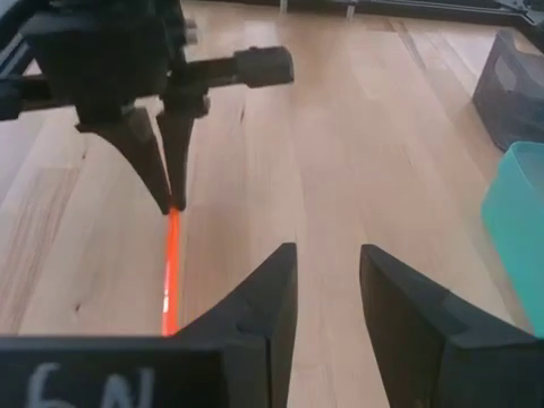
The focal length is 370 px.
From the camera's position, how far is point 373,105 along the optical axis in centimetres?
42.3

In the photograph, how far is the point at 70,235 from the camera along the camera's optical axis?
282 mm

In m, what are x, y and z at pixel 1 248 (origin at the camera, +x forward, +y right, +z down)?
(0.271, -0.189, 0.031)

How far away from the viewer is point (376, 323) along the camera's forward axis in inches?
3.59

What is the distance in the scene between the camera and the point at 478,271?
0.283 m

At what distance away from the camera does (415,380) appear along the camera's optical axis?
7.0 cm

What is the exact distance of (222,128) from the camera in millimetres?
376

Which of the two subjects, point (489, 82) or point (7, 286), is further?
point (489, 82)

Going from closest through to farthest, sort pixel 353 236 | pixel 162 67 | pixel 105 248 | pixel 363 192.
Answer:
pixel 162 67, pixel 105 248, pixel 353 236, pixel 363 192

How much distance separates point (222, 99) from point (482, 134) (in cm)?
29.6

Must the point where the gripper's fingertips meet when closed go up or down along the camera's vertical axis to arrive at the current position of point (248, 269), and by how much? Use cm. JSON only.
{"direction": "down", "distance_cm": 3.0}

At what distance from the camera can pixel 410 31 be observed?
56.8cm

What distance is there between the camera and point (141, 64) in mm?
175

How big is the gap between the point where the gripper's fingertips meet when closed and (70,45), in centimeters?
15.2

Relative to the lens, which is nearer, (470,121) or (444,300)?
(444,300)

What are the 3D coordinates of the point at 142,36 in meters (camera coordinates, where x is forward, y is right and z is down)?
(0.166, -0.057, -0.074)

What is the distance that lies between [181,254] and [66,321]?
82 mm

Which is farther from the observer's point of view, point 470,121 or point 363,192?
point 470,121

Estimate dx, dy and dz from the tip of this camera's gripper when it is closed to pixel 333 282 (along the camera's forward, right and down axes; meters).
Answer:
(0.161, 0.028, 0.040)

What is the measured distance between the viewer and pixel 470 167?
36.5 centimetres

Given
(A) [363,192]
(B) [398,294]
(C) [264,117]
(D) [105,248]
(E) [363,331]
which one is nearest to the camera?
(B) [398,294]

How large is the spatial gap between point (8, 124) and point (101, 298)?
218 mm

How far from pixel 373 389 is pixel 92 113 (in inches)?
9.14

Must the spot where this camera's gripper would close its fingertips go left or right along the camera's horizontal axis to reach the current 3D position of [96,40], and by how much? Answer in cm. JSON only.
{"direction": "left", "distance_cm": 9.5}

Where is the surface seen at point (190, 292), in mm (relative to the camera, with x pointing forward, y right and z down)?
(257, -55, 61)

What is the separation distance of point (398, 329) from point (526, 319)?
0.249 metres

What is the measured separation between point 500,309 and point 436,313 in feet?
0.825
